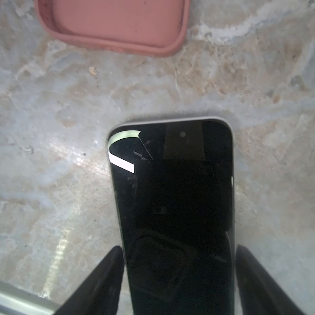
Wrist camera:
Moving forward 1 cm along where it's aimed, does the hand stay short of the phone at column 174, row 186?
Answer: Yes
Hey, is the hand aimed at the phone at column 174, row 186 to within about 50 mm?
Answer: Yes
